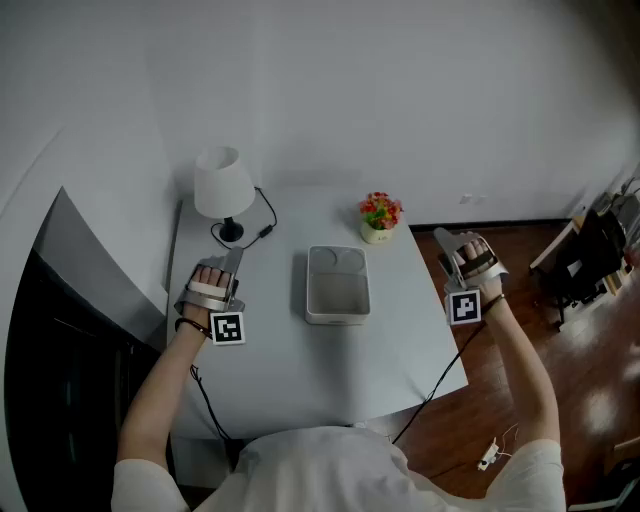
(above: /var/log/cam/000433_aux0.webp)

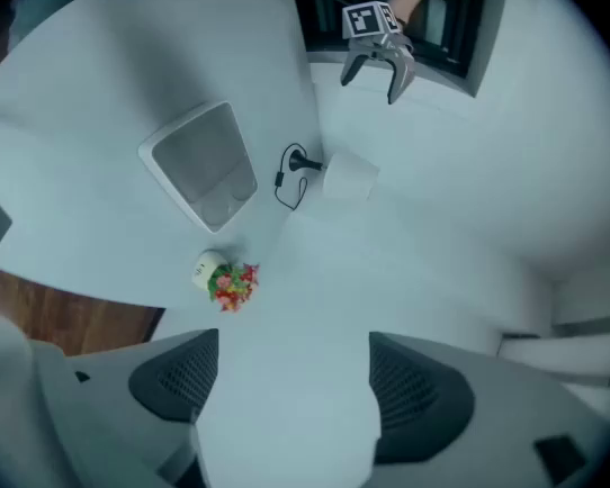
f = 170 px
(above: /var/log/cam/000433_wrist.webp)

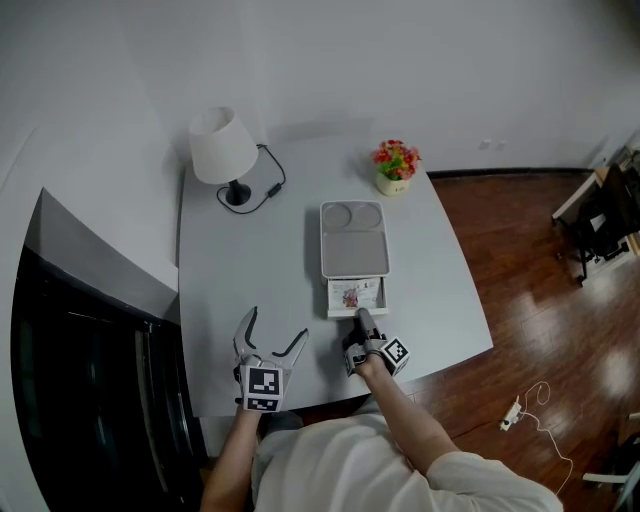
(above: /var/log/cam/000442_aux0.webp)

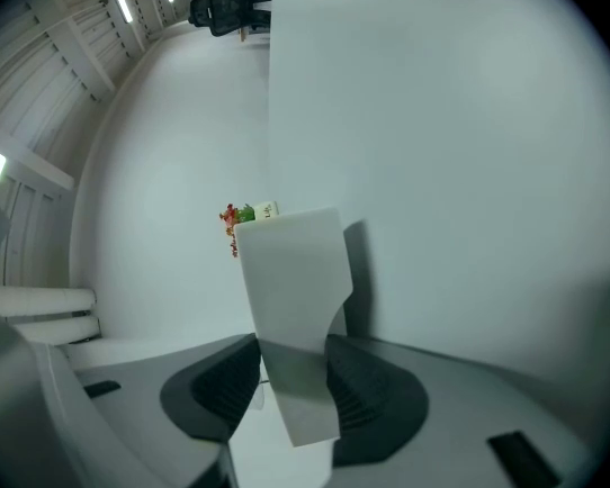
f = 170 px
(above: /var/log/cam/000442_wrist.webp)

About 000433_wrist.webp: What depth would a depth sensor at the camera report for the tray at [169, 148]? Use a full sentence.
The tray at [169, 148] lies at roughly 21.9 cm from the camera.
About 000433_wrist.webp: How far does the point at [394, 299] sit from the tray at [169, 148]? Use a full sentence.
The direct distance between the tray at [169, 148] and the point at [394, 299] works out to 111.6 cm.
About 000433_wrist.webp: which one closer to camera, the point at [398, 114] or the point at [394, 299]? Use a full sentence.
From the camera's viewpoint, the closer of the point at [398, 114] and the point at [394, 299] is the point at [398, 114].
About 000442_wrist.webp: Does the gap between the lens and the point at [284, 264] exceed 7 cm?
yes
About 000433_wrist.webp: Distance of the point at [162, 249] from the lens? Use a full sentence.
Relative to the camera, the point at [162, 249] sits at a depth of 34.9 cm.
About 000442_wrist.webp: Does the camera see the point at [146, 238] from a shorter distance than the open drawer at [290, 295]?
no
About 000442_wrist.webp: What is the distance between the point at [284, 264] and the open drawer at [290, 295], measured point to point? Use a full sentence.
The Euclidean distance from the point at [284, 264] to the open drawer at [290, 295] measures 1.9 cm.
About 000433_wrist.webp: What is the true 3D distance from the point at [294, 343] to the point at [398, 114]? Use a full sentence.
A string stretched from the point at [294, 343] to the point at [398, 114] would measure 121.3 cm.
